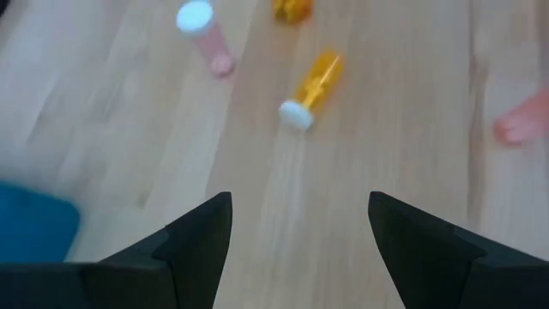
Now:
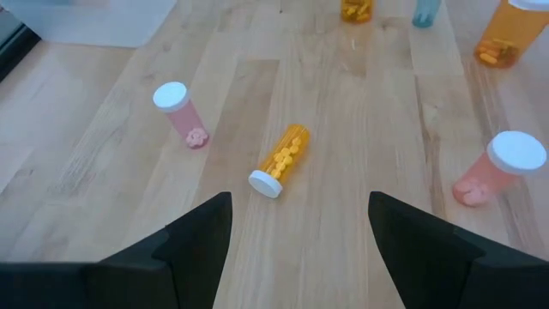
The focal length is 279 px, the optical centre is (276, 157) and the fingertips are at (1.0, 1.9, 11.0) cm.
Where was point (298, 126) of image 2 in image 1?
[331, 53]
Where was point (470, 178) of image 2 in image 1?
[517, 115]
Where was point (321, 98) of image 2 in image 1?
[357, 18]
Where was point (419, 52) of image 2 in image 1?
out of view
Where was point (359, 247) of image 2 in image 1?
[389, 180]
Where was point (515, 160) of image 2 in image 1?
out of view
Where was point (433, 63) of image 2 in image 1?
out of view
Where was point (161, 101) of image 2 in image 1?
[184, 23]
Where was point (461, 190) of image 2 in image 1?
[505, 127]
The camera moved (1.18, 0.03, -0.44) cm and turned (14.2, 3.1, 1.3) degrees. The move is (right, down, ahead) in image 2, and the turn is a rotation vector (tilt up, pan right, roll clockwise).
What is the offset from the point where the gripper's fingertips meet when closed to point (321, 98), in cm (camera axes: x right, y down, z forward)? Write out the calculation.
Same point in image 1: (357, 18)
Lens distortion: small, but the parallax is too slight for a reliable depth
Depth: about 27.3 cm
Right of the camera = (x - centre x) * depth / focal length = (321 - 276) * 27.3 / 279 = 4.4 cm
Down from the camera = (y - centre y) * depth / focal length = (98 - 157) * 27.3 / 279 = -5.8 cm
From the fingertips = (right, down, depth) - fingertips = (4.4, -5.8, 27.3) - (1.0, 1.9, 11.0) = (3.4, -7.7, 16.3) cm
Between the fingers? no
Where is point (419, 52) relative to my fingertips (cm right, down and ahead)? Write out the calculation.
Same point in image 1: out of view, so can't triangulate
Depth: about 29.2 cm
Right of the camera: about 15.2 cm
Down from the camera: about -11.0 cm
From the fingertips = (right, down, depth) - fingertips = (15.2, -11.0, 29.2) - (1.0, 1.9, 11.0) = (14.2, -12.9, 18.2) cm
Between the fingers? no
